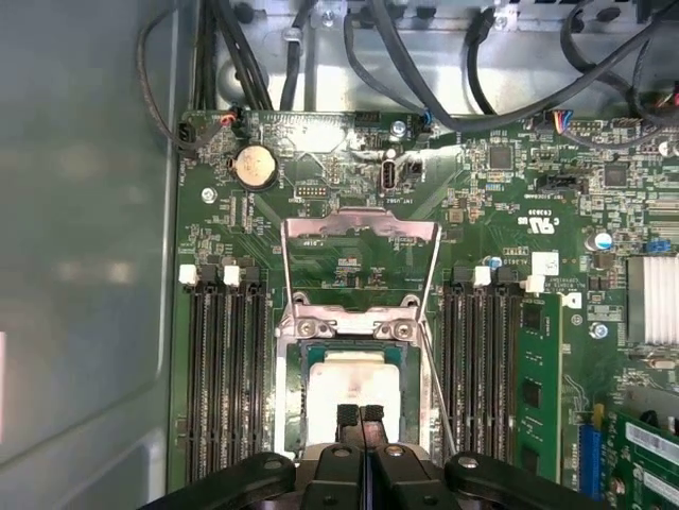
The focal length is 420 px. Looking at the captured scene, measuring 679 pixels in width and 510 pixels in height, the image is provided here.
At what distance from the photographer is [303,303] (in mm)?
207

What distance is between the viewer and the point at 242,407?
0.675 feet

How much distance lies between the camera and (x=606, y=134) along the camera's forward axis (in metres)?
0.211

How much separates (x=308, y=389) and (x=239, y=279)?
2.43 inches

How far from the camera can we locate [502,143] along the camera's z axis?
0.212m

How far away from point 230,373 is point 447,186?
14.1cm

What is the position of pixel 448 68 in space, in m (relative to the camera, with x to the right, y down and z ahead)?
(0.060, -0.103, 0.227)

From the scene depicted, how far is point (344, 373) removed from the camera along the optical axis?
0.651 feet

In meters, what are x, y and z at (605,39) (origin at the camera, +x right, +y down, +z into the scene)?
(0.147, -0.121, 0.229)

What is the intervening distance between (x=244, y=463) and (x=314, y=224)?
0.391ft

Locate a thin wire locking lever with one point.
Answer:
(441, 403)

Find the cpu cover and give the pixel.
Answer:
(361, 225)

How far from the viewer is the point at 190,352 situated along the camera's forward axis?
0.670ft

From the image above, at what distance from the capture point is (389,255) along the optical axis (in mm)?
209

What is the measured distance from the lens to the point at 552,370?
17.6 cm

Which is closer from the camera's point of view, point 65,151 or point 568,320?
point 65,151

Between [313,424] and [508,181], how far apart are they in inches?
6.00

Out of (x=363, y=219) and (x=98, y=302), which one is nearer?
(x=98, y=302)

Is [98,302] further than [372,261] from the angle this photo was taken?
No
